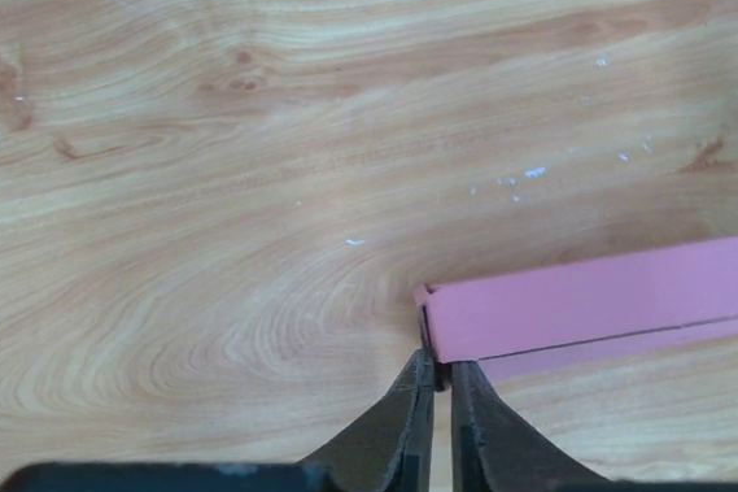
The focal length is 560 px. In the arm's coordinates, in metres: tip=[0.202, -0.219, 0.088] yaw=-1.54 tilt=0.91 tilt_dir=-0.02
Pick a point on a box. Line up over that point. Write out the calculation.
Box: at (625, 299)
Where the gripper would land: (441, 363)
Gap right in the picture ≈ 0.048 m
Gap up in the picture ≈ 0.018 m
Picture right, in the arm's axes = (cos(yaw), sin(yaw)) = (cos(-1.54), sin(-1.54)) = (0.031, -1.000)
Picture up, in the arm's axes = (-sin(yaw), cos(yaw)) = (1.000, 0.031)
Move = gap right × picture right + gap up × picture up = 0.048 × (0.031, -1.000) + 0.018 × (1.000, 0.031) = (0.019, -0.047) m
Target = tip + move = (0.202, -0.219) + (0.019, -0.047) = (0.221, -0.266) m
Length of the move = √(0.019² + (-0.047)²) = 0.051 m
Already lined up (within 0.02 m)? 0.051 ≥ 0.02, so no
